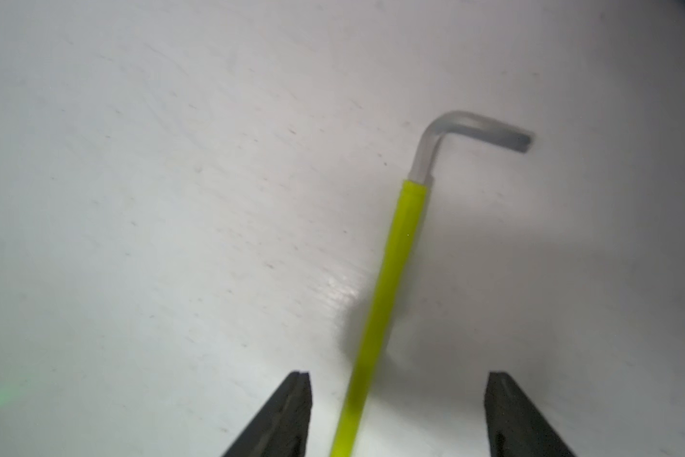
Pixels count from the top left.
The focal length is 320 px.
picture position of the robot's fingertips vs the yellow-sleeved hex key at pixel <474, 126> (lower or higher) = lower
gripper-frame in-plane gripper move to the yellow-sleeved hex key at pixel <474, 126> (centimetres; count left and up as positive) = (-2.6, 6.3)
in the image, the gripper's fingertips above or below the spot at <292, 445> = above
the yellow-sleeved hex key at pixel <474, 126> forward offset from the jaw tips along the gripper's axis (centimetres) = 3.9
